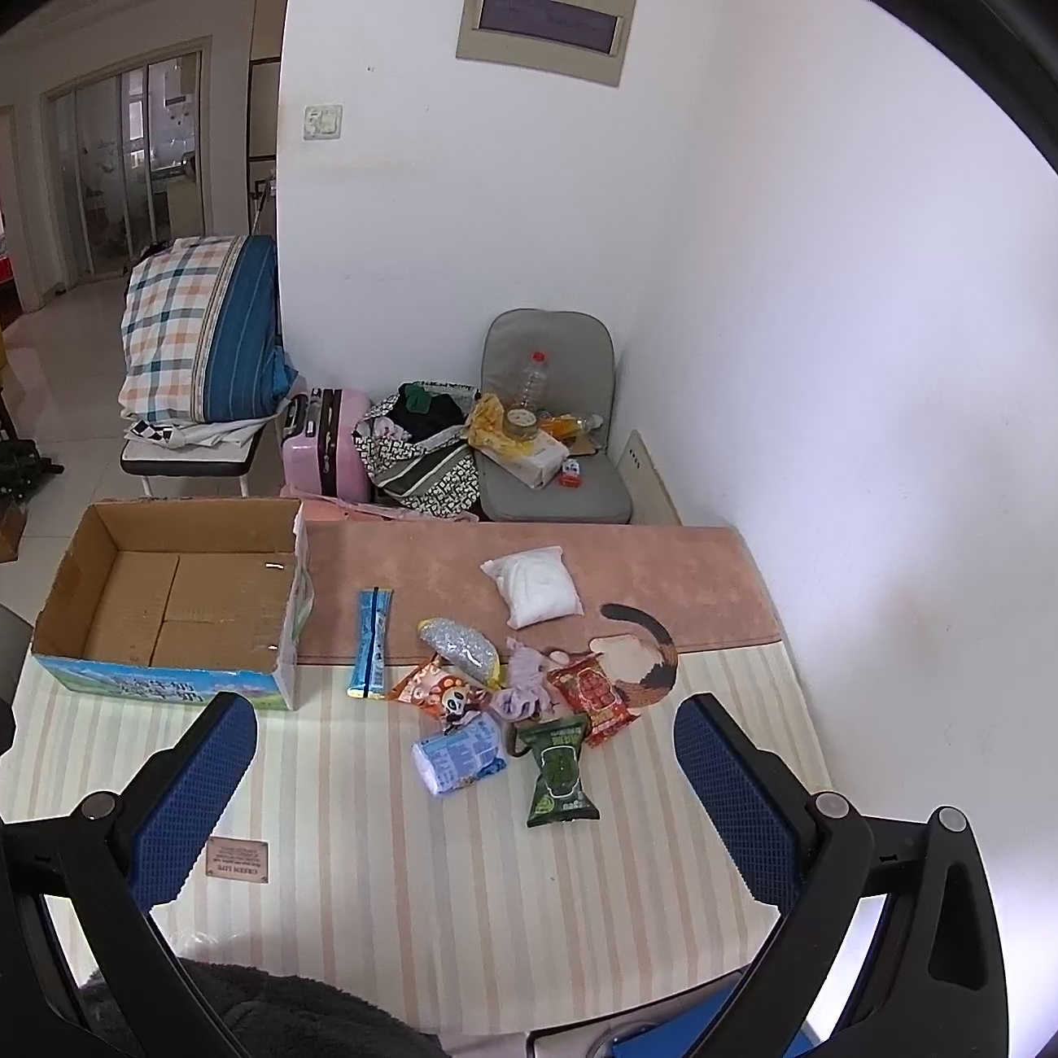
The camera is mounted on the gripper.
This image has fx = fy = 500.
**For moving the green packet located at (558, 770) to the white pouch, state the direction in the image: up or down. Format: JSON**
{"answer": "up"}

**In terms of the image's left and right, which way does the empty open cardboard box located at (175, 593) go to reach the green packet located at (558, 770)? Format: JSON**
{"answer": "right"}

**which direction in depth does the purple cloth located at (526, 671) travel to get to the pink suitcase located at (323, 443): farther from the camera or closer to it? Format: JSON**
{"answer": "farther"}

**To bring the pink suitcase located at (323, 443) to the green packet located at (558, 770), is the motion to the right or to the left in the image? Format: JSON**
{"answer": "right"}

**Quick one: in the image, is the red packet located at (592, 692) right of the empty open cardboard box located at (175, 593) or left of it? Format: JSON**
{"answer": "right"}

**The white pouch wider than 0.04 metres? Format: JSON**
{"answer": true}

